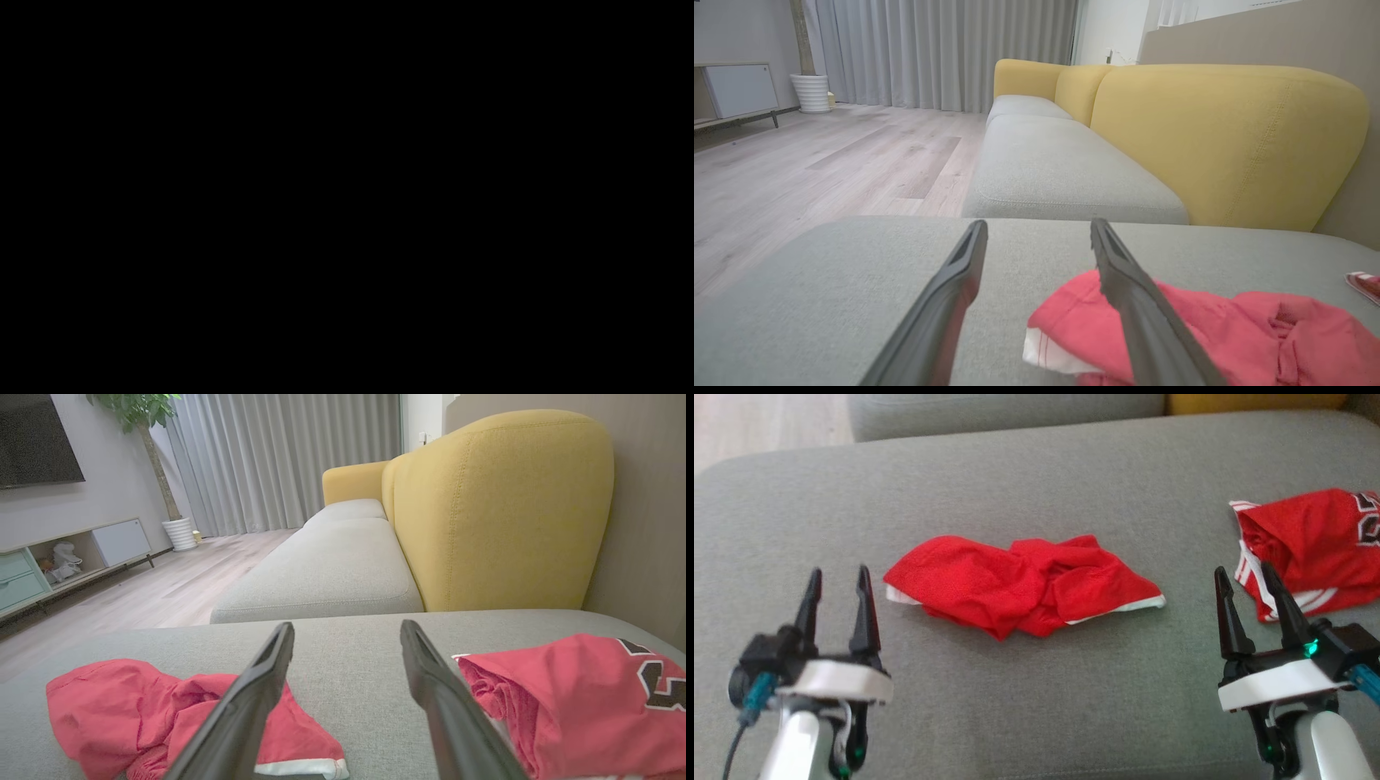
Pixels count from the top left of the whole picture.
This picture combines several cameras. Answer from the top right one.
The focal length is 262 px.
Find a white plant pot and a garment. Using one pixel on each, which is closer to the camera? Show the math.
White plant pot: at (810, 92), depth ≈ 257.3 cm
Garment: at (1256, 327), depth ≈ 20.1 cm
Compare the depths: 20.1 < 257.3
Answer: garment
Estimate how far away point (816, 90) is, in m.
2.59
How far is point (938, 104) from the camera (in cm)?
349.9
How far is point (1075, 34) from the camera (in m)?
3.22
